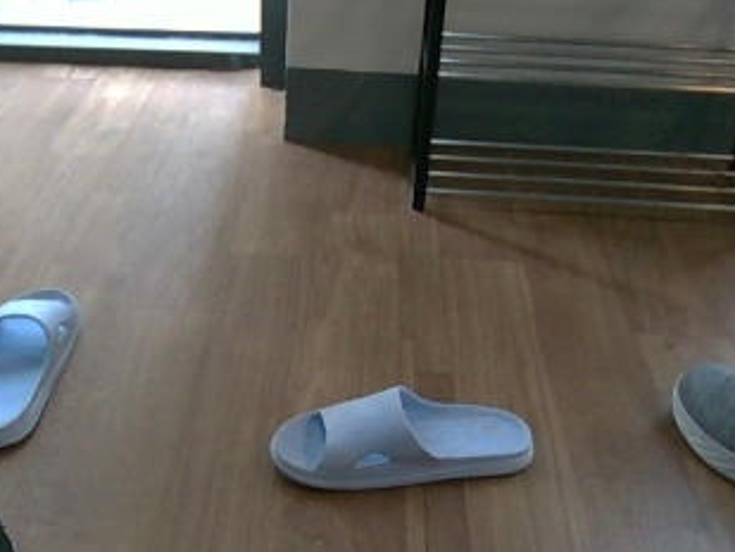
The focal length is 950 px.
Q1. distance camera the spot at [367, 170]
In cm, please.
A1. 143 centimetres.

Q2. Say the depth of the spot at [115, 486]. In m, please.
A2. 0.80 metres.

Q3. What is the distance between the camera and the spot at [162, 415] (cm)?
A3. 89 centimetres.

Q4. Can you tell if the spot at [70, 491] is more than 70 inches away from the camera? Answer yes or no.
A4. No.

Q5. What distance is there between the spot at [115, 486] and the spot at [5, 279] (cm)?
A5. 42 centimetres.

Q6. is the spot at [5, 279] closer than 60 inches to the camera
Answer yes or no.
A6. Yes.

